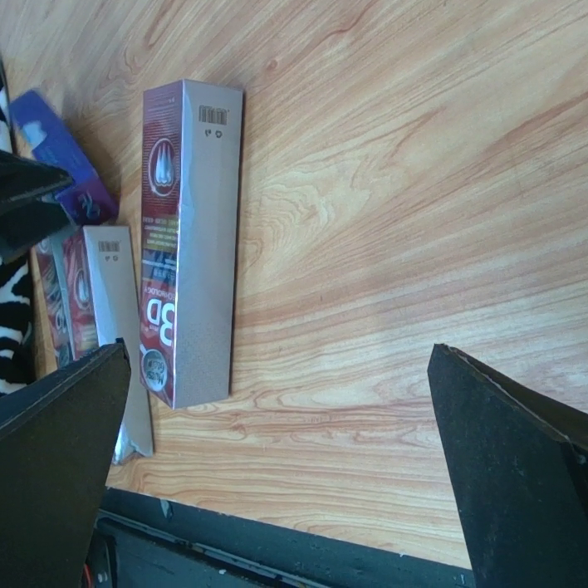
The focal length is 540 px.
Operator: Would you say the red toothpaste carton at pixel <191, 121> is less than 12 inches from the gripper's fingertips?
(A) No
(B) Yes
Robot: (B)
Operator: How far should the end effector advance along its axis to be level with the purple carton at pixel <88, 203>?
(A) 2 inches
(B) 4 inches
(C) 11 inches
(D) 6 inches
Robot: (C)
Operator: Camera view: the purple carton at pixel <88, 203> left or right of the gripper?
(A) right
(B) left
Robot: (B)
